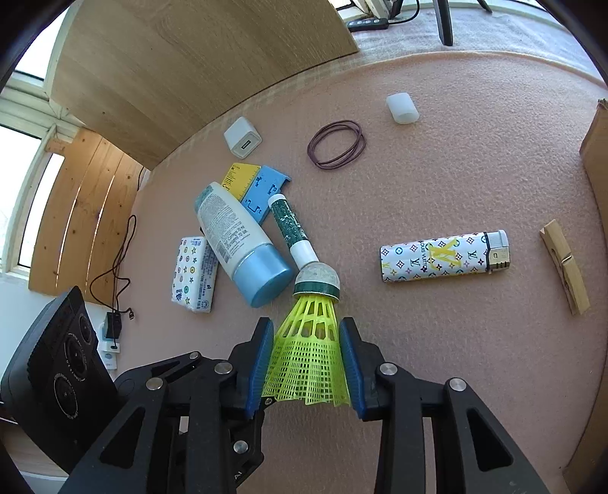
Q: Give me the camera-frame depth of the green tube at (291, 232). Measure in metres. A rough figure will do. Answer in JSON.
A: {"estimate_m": 0.17}
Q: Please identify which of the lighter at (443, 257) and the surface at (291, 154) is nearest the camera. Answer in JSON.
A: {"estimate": "lighter at (443, 257)"}
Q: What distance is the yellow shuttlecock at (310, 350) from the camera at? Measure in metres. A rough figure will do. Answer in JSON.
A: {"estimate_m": 0.11}
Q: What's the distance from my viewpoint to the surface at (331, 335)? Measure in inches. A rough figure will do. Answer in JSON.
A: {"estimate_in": 5}
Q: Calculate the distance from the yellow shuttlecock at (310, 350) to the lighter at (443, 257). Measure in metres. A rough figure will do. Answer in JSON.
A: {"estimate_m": 0.09}
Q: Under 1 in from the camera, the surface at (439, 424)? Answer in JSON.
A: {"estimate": false}
